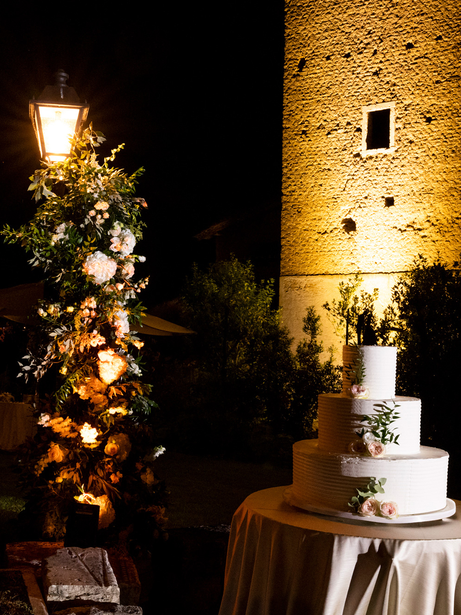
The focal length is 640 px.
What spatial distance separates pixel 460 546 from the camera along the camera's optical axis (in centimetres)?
318

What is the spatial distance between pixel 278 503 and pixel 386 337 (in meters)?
8.31

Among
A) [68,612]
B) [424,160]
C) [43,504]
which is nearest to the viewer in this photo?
[68,612]

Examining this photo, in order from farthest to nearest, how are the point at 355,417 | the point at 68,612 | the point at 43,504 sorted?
1. the point at 43,504
2. the point at 355,417
3. the point at 68,612

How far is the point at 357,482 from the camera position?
3.51 meters

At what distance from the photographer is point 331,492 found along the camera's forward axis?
359 cm

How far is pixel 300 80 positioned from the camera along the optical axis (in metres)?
14.6

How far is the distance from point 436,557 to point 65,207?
3504 millimetres

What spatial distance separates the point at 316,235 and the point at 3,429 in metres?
7.75

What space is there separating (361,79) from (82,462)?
11.6m

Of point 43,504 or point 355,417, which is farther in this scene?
point 43,504

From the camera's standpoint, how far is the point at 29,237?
4840mm

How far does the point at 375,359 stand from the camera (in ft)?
12.6

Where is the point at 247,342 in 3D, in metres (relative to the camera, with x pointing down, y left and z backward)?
(0.71, -0.35, -13.04)

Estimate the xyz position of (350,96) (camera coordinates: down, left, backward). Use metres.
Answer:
(-4.57, -2.60, -13.88)

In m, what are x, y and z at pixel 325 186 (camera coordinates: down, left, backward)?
(-2.69, -2.11, -14.23)

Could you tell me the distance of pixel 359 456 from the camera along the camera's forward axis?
3578mm

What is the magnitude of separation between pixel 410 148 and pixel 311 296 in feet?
12.2

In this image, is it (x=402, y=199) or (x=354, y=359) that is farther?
(x=402, y=199)

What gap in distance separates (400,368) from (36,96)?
7932mm

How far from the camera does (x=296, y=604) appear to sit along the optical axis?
132 inches

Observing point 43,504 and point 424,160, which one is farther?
point 424,160

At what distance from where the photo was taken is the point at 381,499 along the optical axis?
11.4ft
